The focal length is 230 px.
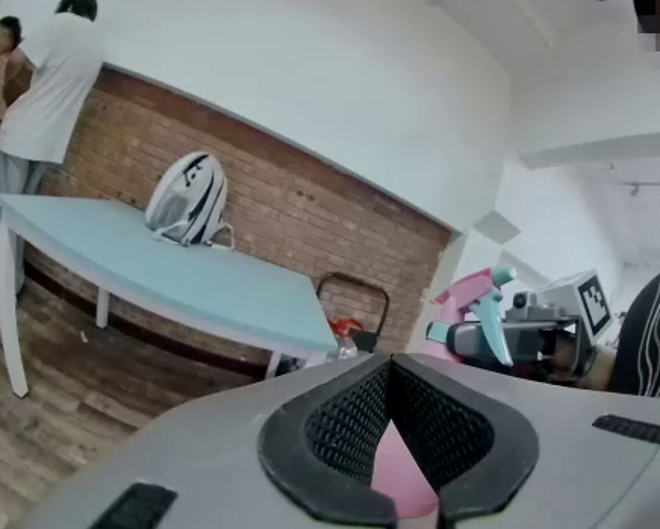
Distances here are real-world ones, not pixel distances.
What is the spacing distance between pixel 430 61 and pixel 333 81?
0.789 m

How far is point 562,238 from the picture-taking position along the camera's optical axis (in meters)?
1.737

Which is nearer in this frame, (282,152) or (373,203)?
(282,152)

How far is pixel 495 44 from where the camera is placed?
1.094 metres

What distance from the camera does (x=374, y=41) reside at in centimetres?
108.5

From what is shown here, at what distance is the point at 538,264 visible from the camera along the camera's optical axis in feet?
5.550

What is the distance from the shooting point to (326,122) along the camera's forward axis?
115.2 cm

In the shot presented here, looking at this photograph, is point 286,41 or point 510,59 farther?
point 510,59

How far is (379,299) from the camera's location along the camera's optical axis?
1.565 meters

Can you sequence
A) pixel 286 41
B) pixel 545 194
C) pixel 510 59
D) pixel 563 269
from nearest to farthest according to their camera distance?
pixel 286 41 → pixel 510 59 → pixel 545 194 → pixel 563 269

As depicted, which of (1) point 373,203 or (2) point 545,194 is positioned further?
(2) point 545,194

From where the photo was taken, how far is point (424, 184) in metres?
1.324

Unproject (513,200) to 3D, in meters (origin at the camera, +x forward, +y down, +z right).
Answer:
(1.252, -0.447, 1.299)

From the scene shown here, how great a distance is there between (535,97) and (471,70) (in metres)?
0.589

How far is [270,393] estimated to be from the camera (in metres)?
0.078

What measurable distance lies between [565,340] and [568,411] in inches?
7.69

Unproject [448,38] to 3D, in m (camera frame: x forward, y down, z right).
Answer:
(1.137, -1.795, 0.835)

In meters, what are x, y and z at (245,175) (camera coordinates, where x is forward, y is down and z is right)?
(1.258, -0.497, -0.495)

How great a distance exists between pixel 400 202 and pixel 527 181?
105.4 centimetres

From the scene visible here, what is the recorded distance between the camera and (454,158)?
1.324m

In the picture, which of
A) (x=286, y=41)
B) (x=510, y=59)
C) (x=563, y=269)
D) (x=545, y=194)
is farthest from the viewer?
(x=563, y=269)

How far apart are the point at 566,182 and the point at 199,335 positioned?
12.370ft

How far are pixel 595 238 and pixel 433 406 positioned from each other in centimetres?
425.7
